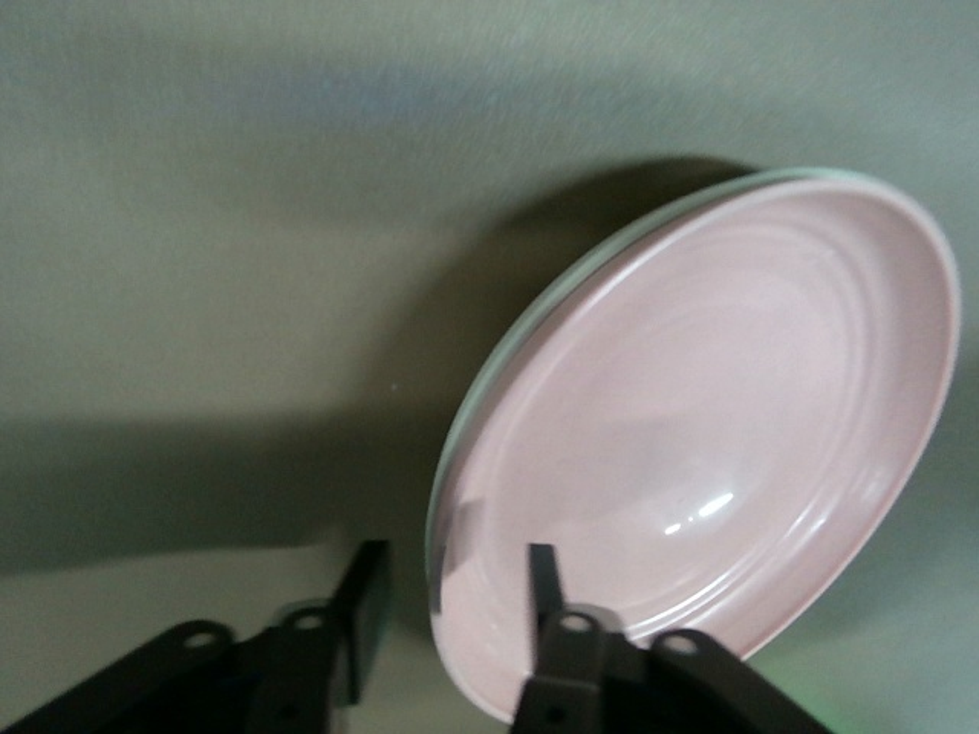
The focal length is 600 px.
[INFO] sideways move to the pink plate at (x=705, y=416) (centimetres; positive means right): 8.0
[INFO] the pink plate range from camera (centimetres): 19.5
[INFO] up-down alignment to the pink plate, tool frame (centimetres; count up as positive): 4.5
